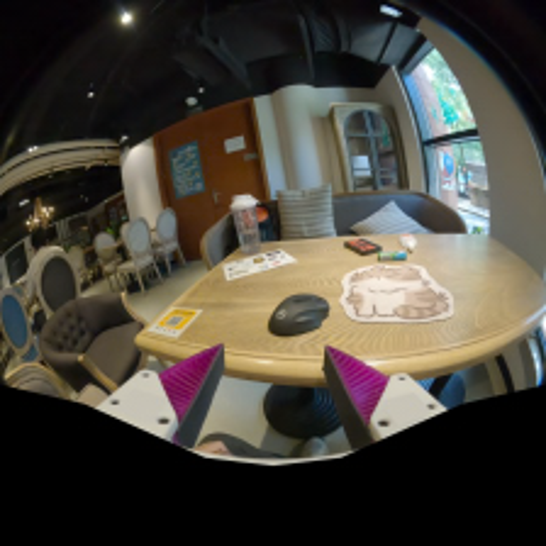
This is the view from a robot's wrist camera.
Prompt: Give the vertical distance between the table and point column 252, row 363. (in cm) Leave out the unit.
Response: 0.0

